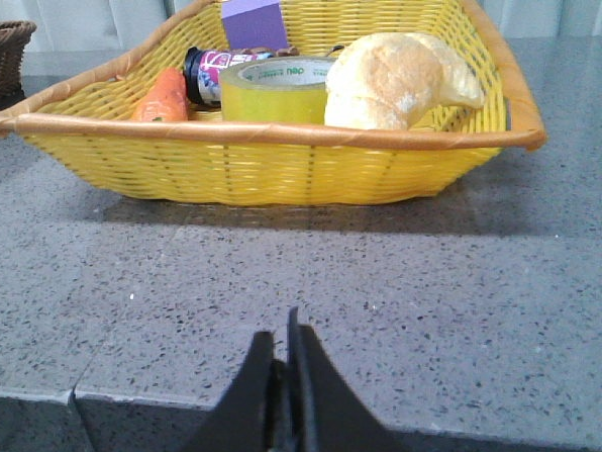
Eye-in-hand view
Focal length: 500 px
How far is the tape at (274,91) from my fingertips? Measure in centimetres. 23.9 cm from the fingertips.
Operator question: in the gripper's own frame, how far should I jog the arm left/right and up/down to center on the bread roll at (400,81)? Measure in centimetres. The alignment correction needed for the bread roll at (400,81) in the gripper's own frame is 6.5 cm to the right and 5.1 cm up.
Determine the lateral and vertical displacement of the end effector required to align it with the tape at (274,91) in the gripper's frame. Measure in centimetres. To center the tape at (274,91) on the tool axis, the gripper moves 0.6 cm to the left and 4.2 cm up.
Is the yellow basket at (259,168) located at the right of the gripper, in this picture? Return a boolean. False
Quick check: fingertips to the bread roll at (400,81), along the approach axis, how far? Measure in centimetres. I'd say 19.3 cm.
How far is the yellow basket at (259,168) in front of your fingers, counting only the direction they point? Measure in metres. Looks like 0.176 m.
